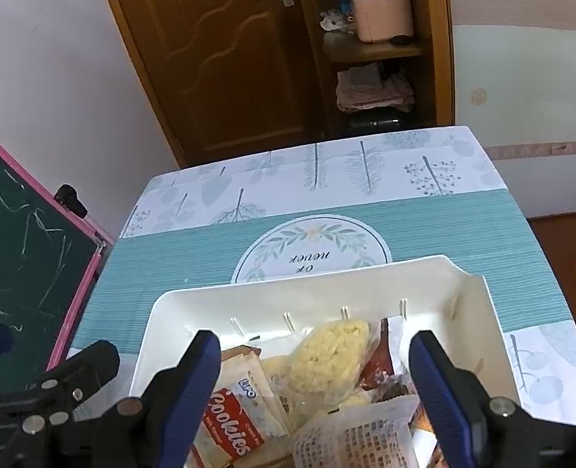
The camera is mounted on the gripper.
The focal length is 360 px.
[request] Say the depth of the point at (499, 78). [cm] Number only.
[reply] 82.4
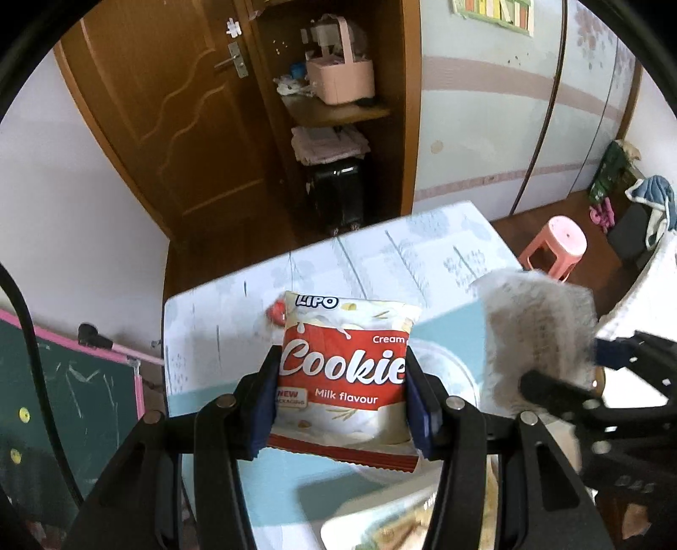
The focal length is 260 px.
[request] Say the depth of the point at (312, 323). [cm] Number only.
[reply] 10.9
